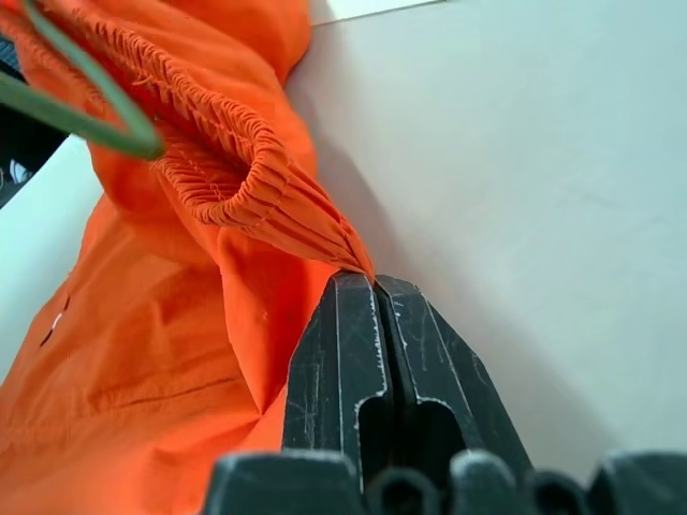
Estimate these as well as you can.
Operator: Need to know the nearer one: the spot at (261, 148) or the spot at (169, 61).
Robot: spot at (261, 148)
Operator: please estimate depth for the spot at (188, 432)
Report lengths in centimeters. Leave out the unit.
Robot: 15.1
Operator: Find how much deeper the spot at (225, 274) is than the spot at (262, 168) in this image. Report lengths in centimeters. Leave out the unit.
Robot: 4.5
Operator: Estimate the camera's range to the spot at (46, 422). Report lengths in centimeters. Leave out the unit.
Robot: 20.2
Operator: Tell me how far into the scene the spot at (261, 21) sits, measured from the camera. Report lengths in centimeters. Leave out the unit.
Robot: 22.1
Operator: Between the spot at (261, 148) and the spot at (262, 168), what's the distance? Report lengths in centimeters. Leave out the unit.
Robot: 0.6
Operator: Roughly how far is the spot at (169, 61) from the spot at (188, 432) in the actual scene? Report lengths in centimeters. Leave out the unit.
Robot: 12.2
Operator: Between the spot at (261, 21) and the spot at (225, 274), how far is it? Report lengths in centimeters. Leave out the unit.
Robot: 16.0
